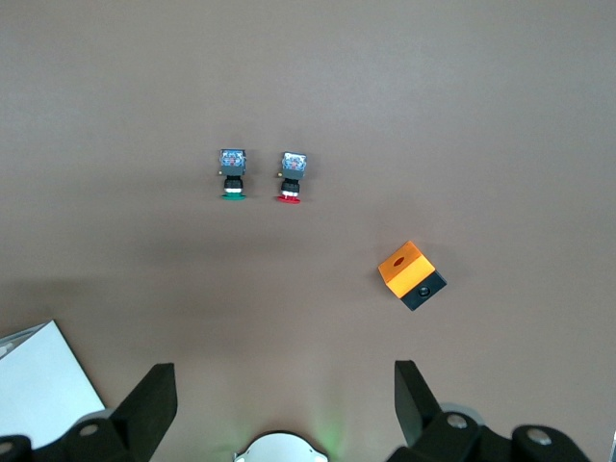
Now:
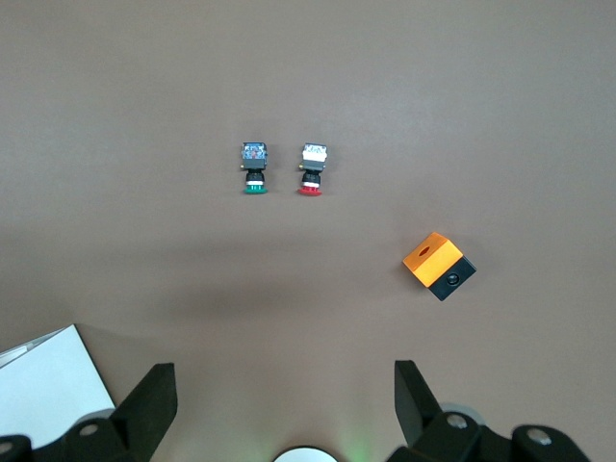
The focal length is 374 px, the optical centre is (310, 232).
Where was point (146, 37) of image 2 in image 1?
[117, 30]
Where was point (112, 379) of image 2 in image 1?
[93, 371]
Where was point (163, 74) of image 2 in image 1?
[136, 72]
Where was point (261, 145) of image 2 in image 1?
[239, 152]
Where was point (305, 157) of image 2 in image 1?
[284, 166]
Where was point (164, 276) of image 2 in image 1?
[142, 276]
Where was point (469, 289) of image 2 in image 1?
[440, 294]
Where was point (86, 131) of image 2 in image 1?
[56, 129]
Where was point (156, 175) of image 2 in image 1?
[132, 177]
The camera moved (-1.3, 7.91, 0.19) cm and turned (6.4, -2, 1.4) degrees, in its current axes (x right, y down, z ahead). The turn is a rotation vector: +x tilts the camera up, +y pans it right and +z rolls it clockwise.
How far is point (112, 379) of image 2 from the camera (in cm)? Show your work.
Match in image 1: (93, 371)
Lens distortion: small
Corrected for the turn = (93, 371) rotated by (-6.4, 2, -1.4) degrees = (104, 423)
Disparity in y = 423 - 379 = 44 px
Pixels from centre = 423 - 232 = 191 px
Depth = (focal length * move down - pixels from centre * move ahead) / disparity = (374 * 7.91 - 191 * 0.19) / 44 = (2958.34 - 36.29) / 44 = 2922.05 / 44 = 66.4 cm
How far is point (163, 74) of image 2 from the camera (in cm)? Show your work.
Match in image 1: (136, 72)
Lens distortion: small
Corrected for the turn = (136, 72) rotated by (-6.4, 2, -1.4) degrees = (155, 125)
Disparity in y = 125 - 74 = 51 px
Pixels from centre = 125 - 232 = -107 px
Depth = (focal length * move down - pixels from centre * move ahead) / disparity = (374 * 7.91 - (-107) * 0.19) / 51 = (2958.34 - (-20.33)) / 51 = 2978.67 / 51 = 58.4 cm
